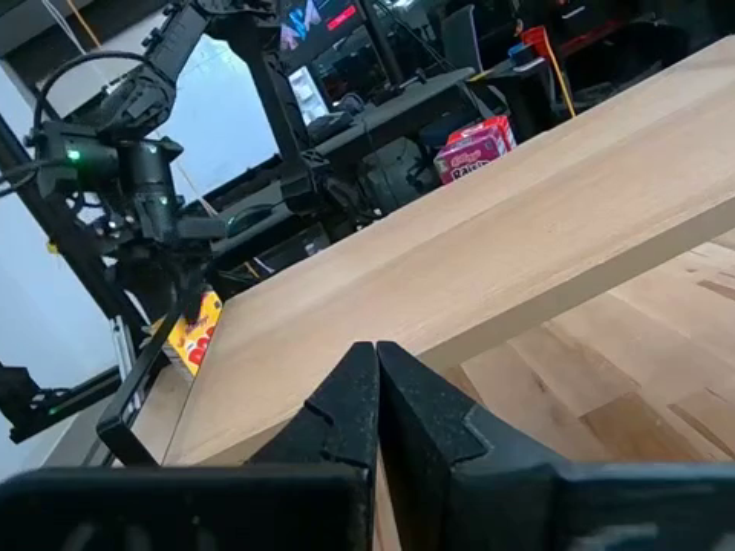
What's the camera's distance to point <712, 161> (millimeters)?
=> It's roughly 209 millimeters from the lens.
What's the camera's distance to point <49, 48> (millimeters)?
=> It's roughly 3080 millimeters from the lens.
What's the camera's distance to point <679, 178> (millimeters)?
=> It's roughly 209 millimeters from the lens.
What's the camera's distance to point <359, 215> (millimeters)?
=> It's roughly 770 millimeters from the lens.
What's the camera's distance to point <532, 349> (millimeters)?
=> It's roughly 399 millimeters from the lens.
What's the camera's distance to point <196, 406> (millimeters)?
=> It's roughly 223 millimeters from the lens.
